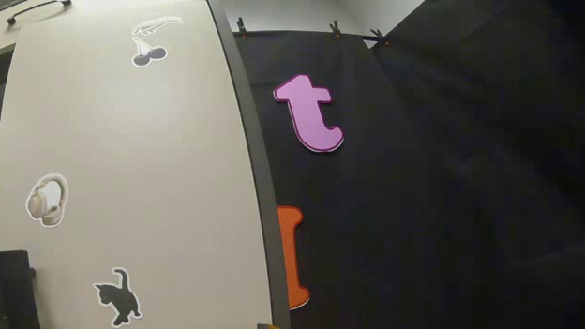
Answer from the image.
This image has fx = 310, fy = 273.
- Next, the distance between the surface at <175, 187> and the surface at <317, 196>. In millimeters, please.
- about 592mm
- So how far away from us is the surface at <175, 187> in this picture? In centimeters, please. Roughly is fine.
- about 24cm
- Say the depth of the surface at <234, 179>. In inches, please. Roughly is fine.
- about 10in
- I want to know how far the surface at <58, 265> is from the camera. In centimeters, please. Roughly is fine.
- about 18cm
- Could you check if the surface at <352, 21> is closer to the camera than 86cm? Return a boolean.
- false
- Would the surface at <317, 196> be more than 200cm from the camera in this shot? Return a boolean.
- false
